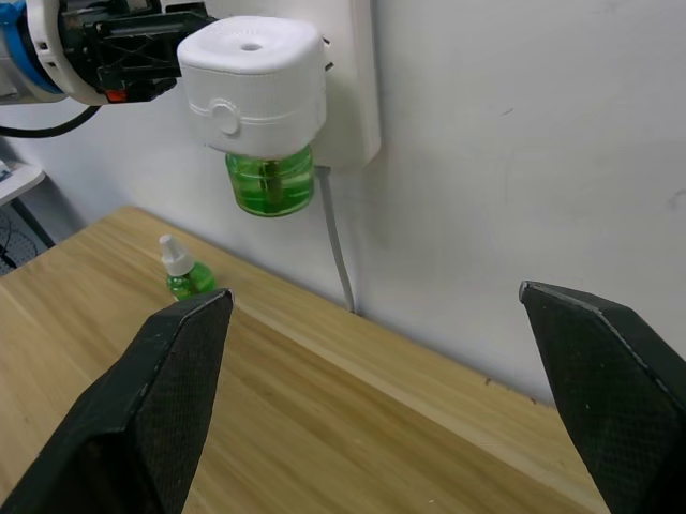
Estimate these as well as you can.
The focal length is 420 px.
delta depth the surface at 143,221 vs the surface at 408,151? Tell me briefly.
Roughly 31.6 cm farther from the camera.
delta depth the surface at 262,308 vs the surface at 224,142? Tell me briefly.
Roughly 22.1 cm farther from the camera.
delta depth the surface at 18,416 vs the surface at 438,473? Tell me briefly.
Roughly 9.0 cm farther from the camera.
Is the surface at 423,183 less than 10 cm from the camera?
Nope.
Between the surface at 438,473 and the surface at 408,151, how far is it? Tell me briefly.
About 21.1 cm apart.
